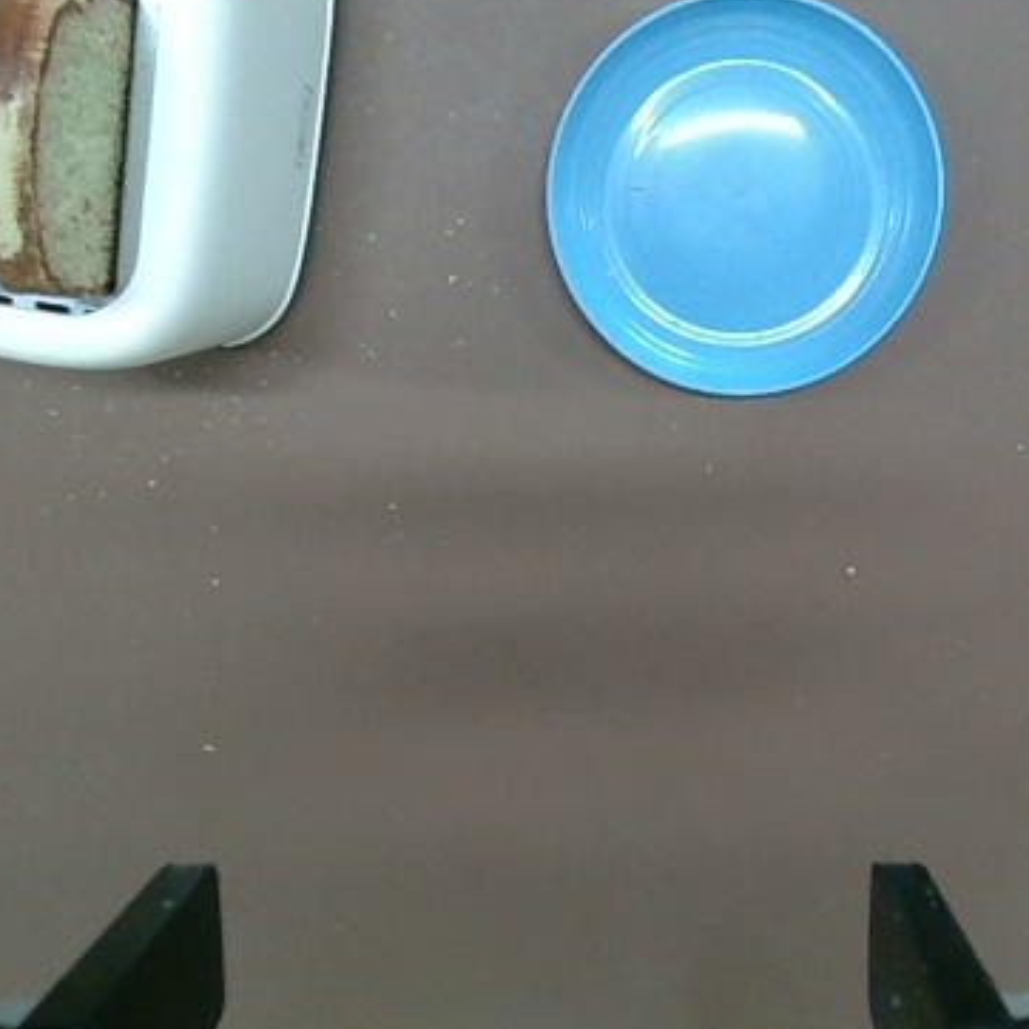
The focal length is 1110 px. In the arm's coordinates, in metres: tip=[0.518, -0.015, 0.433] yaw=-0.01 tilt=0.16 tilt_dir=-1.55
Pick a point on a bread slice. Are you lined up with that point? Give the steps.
Bread slice: at (61, 32)
Going straight down, the gripper lands at: (593, 387)
Offset right in the image ≈ -0.160 m
Offset up in the image ≈ 0.154 m
Image right, in the arm's axes = (cos(yaw), sin(yaw)) = (cos(-0.01), sin(-0.01)) = (1.000, -0.010)
Image up, in the arm's axes = (-sin(yaw), cos(yaw)) = (0.010, 1.000)
Move = offset right * image right + offset up * image up = -0.160 * (1.000, -0.010) + 0.154 * (0.010, 1.000) = (-0.158, 0.156) m
Goal = tip + move = (0.518, -0.015) + (-0.158, 0.156) = (0.360, 0.141) m
Length of the move = sqrt((-0.158)^2 + 0.156^2) = 0.222 m
Lined up (within 0.02 m)? 0.222 >= 0.02, so no
